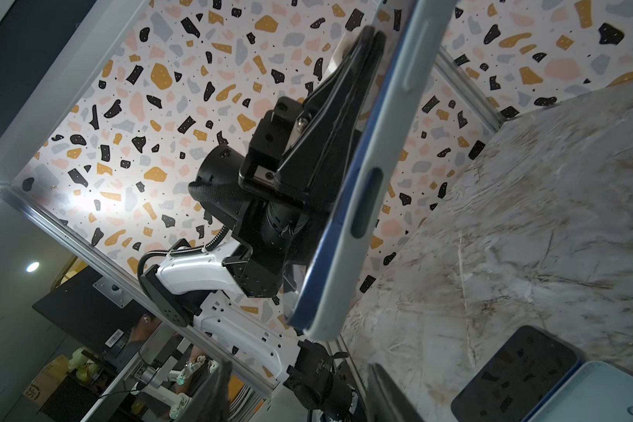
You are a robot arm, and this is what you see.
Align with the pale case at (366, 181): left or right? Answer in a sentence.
The lateral correction needed for the pale case at (366, 181) is to the right.
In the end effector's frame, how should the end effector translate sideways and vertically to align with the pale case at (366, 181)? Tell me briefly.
The gripper should go 2.3 cm right and 6.3 cm up.
